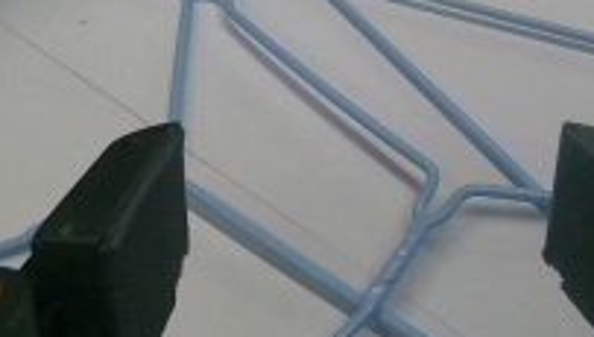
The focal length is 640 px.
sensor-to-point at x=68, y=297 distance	0.071 m
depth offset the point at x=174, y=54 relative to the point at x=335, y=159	0.047 m
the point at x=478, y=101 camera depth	0.238 m
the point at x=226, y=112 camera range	0.248 m
